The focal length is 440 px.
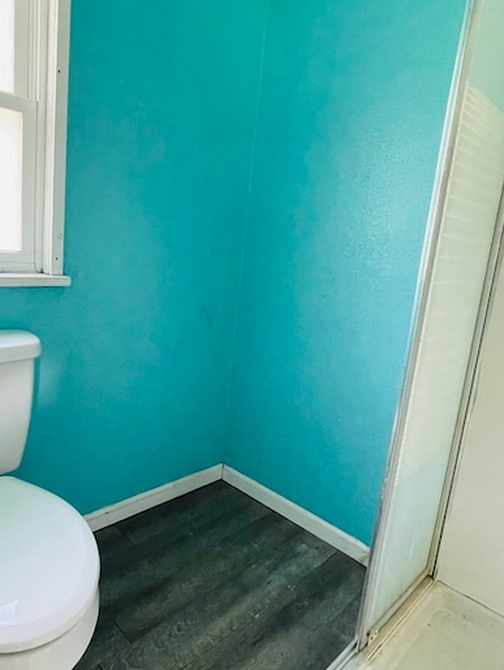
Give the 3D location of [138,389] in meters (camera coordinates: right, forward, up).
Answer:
(-0.44, 1.63, -0.20)

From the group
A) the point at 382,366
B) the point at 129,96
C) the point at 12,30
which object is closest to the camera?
the point at 12,30

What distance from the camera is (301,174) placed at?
170 centimetres

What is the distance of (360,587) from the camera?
157 centimetres

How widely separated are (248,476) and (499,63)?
166cm

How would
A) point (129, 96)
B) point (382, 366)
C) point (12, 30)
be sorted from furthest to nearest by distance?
point (382, 366), point (129, 96), point (12, 30)

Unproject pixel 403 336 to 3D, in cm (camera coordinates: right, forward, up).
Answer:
(48, 153, 0)

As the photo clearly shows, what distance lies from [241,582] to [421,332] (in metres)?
1.02

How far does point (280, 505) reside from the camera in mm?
1892

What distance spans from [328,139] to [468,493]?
1.28 meters

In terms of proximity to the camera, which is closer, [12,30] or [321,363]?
[12,30]

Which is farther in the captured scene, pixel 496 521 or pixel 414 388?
pixel 496 521

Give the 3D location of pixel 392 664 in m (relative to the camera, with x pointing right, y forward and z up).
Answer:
(0.37, 1.29, -0.89)

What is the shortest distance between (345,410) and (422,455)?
40cm

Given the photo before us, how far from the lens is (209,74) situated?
156cm

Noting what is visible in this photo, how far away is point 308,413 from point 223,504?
1.80 feet

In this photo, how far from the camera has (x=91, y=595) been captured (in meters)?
0.81

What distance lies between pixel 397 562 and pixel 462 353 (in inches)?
25.1

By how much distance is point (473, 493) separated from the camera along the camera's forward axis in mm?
1550

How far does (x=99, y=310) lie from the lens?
4.68 feet

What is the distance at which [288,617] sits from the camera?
1.40m

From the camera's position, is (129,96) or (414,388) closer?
(414,388)

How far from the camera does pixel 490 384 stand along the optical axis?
1.47m
